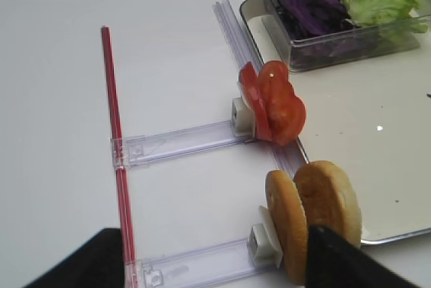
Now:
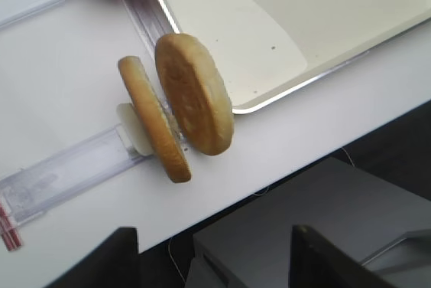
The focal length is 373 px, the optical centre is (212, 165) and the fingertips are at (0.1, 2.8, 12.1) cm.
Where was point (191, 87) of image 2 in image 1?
[325, 198]
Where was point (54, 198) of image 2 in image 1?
out of view
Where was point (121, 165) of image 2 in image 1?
[243, 273]
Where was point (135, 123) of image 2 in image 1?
[270, 224]
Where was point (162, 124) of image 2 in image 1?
[300, 212]
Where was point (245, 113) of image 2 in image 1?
[369, 244]
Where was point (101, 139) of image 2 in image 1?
[232, 246]
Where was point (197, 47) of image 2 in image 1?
[335, 166]
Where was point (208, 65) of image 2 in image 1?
[343, 179]
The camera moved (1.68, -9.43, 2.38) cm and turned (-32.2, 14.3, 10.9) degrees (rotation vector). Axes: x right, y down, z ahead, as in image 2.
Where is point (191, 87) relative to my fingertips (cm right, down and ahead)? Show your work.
Match in image 1: (325, 198)
Lens distortion: small
Without the rotation = (325, 198) rotated by (32.2, -14.3, -10.9) degrees = (218, -38)
Parallax in y = -38 - 87 = -125 px
Pixels from centre = -38 - 165 = -203 px
Depth = (focal length * move down - pixels from centre * move ahead) / parallax = (373 * (-9.43) - (-203) * 2.38) / (-125) = (-3517.39 - (-483.14)) / (-125) = -3034.25 / (-125) = 24.3 cm
Right of the camera = (x - centre x) * depth / focal length = (191 - 212) * 24.3 / 373 = -1.4 cm
Down from the camera = (y - centre y) * depth / focal length = (87 - 165) * 24.3 / 373 = -5.1 cm
From the fingertips = (right, down, depth) - fingertips = (-1.4, -5.1, 24.3) - (0.1, 2.8, 12.1) = (-1.5, -7.9, 12.2) cm
Would the fingertips close on that exact spot? no
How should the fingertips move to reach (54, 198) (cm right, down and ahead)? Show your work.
Match in image 1: out of view, so can't triangulate
Depth by eye: about 29.5 cm
Right of the camera = (x - centre x) * depth / focal length = (54 - 212) * 29.5 / 373 = -12.5 cm
Down from the camera = (y - centre y) * depth / focal length = (198 - 165) * 29.5 / 373 = 2.6 cm
From the fingertips = (right, down, depth) - fingertips = (-12.5, 2.6, 29.5) - (0.1, 2.8, 12.1) = (-12.6, -0.2, 17.4) cm
Would the fingertips close on that exact spot? no
